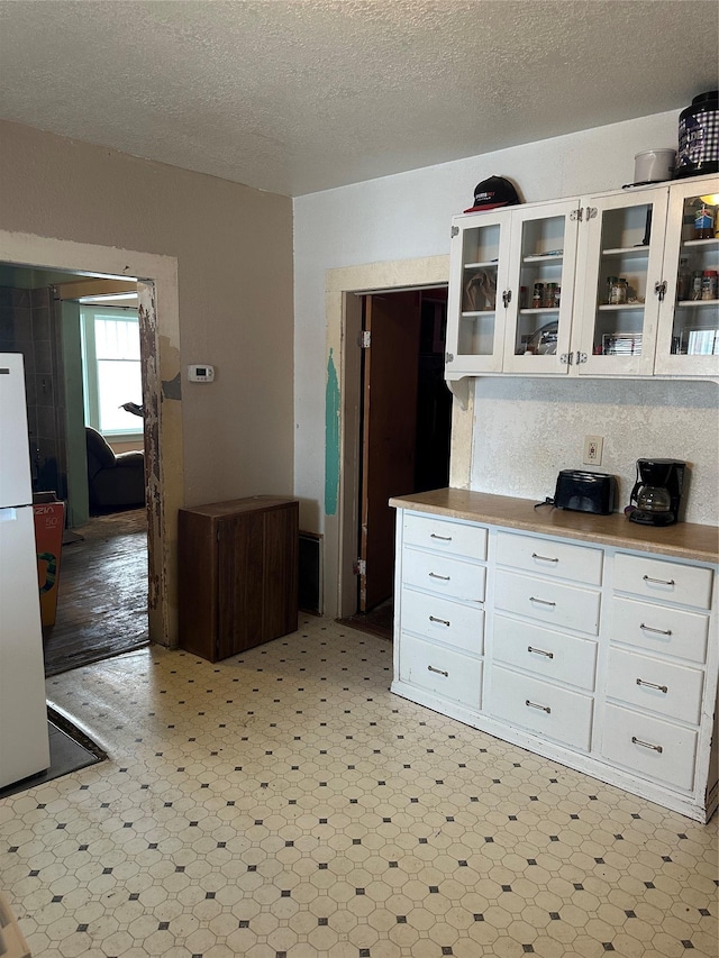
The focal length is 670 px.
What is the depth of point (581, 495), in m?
2.818
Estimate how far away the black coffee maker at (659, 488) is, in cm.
262.7
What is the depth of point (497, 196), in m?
3.006
